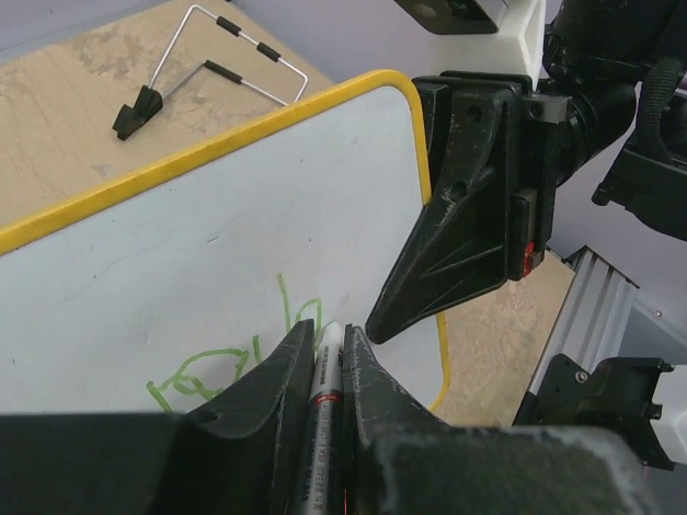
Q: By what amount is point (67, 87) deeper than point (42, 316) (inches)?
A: 15.2 inches
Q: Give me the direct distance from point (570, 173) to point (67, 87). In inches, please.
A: 21.4 inches
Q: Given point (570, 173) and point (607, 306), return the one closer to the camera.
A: Point (570, 173)
